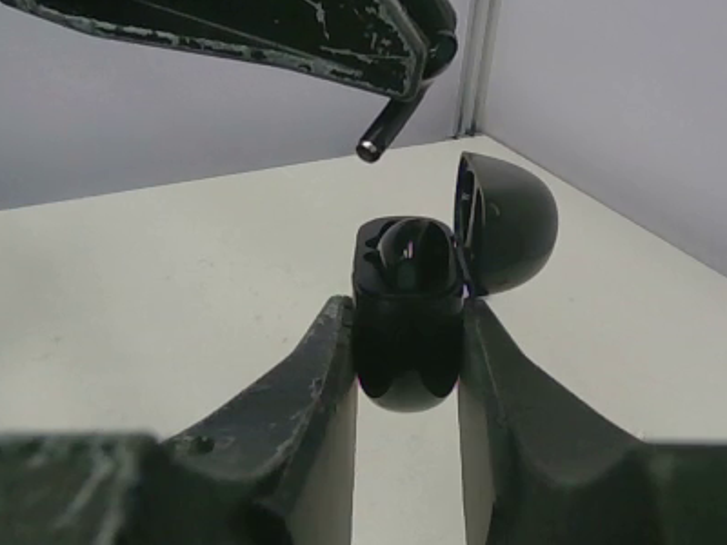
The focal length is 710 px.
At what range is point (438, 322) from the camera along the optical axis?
0.124 meters

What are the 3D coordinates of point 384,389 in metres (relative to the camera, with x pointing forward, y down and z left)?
(0.128, 0.021, -0.004)

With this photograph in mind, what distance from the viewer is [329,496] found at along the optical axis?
9.5cm

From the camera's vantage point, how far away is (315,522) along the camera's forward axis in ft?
0.271

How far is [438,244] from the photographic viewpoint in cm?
12.7

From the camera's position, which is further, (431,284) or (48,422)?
(48,422)

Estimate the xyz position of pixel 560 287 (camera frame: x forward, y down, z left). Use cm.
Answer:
(63.7, 1.4, -18.1)

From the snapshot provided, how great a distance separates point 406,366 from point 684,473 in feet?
0.299

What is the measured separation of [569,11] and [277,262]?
1.527 feet

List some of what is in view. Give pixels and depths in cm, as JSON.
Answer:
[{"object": "black charging case", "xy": [409, 335], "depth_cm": 12.4}]

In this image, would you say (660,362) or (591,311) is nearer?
(660,362)

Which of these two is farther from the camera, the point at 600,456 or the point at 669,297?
the point at 669,297

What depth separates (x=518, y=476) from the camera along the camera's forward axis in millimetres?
69

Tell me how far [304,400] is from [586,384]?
1.548 ft

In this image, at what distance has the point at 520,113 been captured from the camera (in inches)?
35.84

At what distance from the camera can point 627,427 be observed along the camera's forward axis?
19.28 inches

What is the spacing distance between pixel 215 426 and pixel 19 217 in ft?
2.203

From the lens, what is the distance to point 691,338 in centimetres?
58.4
